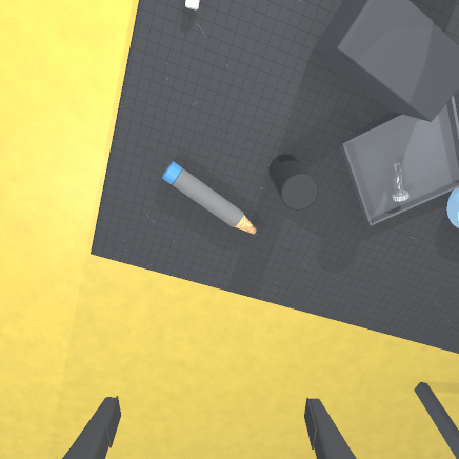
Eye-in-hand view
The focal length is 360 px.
### Forward distance along the tool axis, fingertips to the tray at (417, 156)? (in inches)
9.7 in.

### Compared with the jaws, is the marker at (207, 198) on the left or the right?
Left.

### Relative to the claw's center line in the wrist camera, how far up or down is the marker at (207, 198)? (in inches)
Up by 0.5 in.

